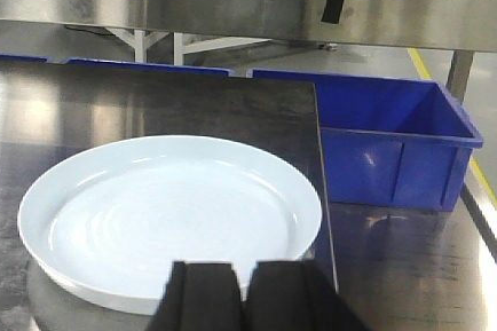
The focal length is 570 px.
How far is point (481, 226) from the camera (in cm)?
107.6
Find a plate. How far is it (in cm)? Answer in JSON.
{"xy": [132, 206], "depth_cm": 37.6}
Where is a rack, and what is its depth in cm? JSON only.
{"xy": [465, 17], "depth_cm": 57.5}
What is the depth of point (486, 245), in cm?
102.8
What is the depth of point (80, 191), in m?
0.386
